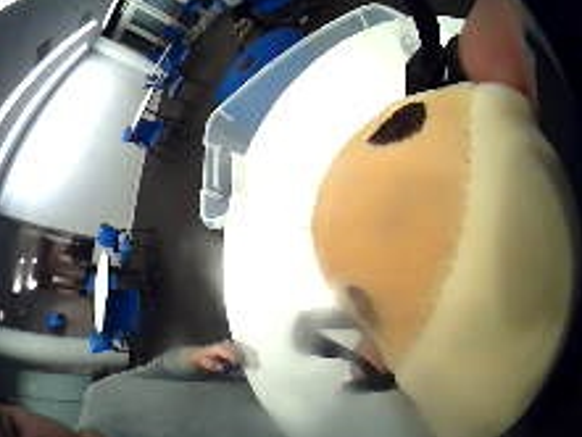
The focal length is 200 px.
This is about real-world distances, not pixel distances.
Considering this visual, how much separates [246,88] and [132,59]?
642.7cm

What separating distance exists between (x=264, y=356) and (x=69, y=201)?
4.295 metres

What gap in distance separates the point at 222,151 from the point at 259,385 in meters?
0.528

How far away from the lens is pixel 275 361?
0.366m

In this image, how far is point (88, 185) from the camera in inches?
100.79

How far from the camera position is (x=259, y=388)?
365 millimetres

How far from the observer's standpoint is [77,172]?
2.399 m

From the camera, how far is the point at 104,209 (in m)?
2.773

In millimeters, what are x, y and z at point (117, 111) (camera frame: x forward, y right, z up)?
(3122, -3759, 2464)

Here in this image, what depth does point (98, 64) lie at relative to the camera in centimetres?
269.7

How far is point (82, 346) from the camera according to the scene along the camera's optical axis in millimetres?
1487

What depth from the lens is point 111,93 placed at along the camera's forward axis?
301.7 centimetres

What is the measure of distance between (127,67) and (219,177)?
6.279m

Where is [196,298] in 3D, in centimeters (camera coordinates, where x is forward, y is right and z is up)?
(172.7, -87.1, -78.5)

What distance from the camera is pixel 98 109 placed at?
277.0 centimetres

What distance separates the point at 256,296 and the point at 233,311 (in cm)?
9.0

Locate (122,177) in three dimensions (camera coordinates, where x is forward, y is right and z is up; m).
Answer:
(3.133, -3.321, 0.833)
